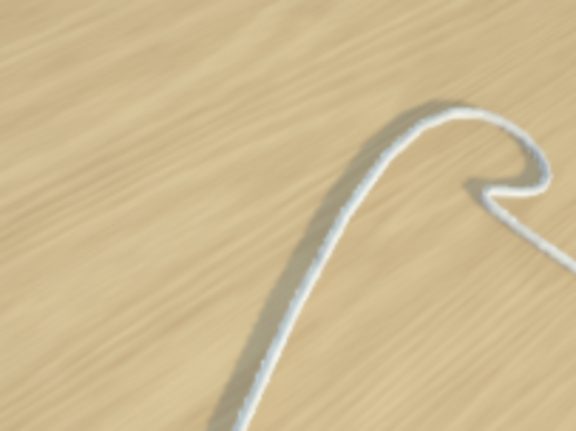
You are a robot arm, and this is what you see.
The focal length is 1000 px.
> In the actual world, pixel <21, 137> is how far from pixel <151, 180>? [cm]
The estimated distance from pixel <151, 180> to pixel <21, 137> is 3.9cm.
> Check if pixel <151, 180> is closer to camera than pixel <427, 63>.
Yes.
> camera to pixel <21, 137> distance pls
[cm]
The range from the camera to pixel <21, 137> is 27.1cm.
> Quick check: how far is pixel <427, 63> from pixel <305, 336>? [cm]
The vector from pixel <427, 63> to pixel <305, 336> has a length of 11.3cm.
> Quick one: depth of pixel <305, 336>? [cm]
The depth of pixel <305, 336> is 29.0cm.
